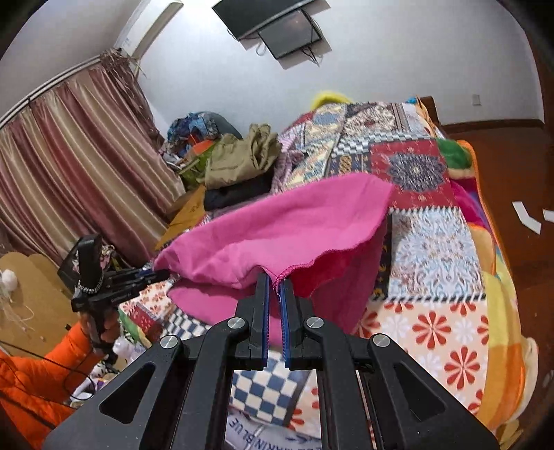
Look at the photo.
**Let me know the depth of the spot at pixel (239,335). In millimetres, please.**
72 mm

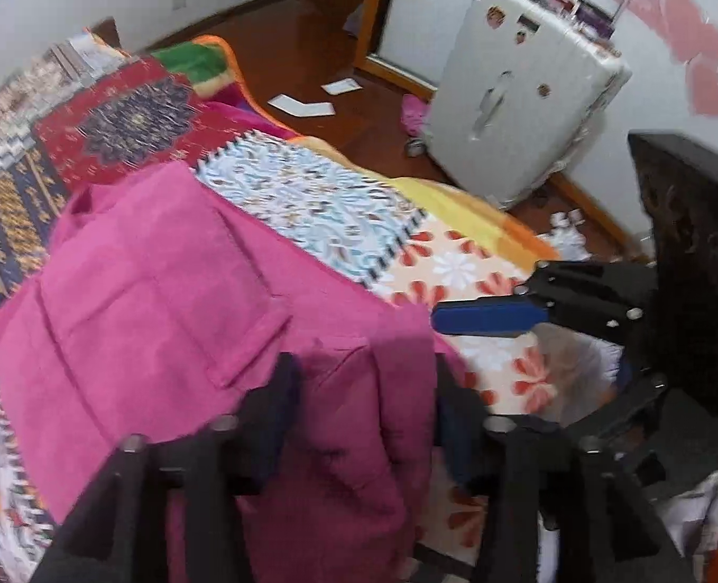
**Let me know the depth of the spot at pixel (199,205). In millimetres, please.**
129 mm

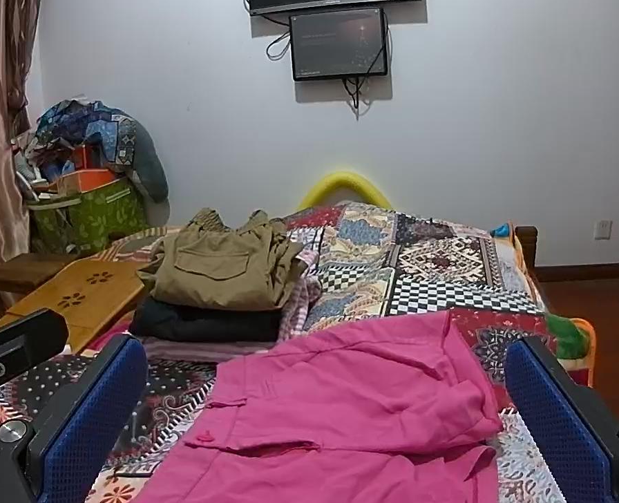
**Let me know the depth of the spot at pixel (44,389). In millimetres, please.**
498 mm

